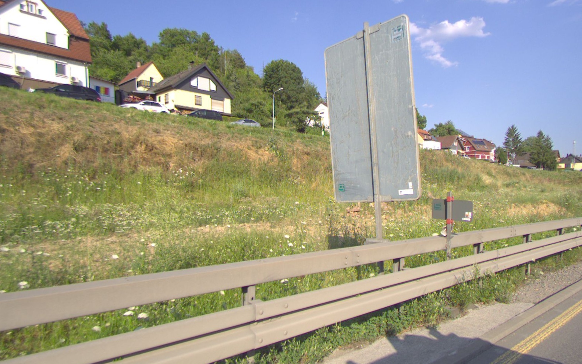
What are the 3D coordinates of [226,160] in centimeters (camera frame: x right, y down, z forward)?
(-415, -133, 2396)

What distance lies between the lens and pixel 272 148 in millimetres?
28595

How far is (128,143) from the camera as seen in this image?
19.8 metres

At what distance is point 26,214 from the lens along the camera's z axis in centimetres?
1061

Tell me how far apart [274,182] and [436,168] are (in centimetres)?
2253

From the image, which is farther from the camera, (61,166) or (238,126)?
(238,126)

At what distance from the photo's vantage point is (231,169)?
73.9 feet

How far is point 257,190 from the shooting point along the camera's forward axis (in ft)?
69.5

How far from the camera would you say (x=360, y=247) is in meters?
8.22

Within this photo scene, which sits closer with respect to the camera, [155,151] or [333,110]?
[333,110]

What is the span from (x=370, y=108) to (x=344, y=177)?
918mm

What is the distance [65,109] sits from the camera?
21973 mm

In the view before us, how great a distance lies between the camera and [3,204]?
40.2ft

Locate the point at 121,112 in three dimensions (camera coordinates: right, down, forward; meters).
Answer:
(-11.40, -4.51, 25.33)

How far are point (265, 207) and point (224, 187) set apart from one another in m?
4.68

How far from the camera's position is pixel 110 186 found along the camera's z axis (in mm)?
16040

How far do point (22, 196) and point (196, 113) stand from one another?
2089cm

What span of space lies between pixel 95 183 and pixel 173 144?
721cm

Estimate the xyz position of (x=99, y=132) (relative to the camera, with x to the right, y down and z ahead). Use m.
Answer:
(-10.23, -2.53, 20.17)

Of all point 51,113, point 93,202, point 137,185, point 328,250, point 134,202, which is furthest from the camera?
point 51,113

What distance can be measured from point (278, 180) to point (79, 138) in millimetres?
11131

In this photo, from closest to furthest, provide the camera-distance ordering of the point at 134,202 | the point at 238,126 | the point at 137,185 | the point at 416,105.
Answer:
the point at 416,105, the point at 134,202, the point at 137,185, the point at 238,126

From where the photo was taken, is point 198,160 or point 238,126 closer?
point 198,160
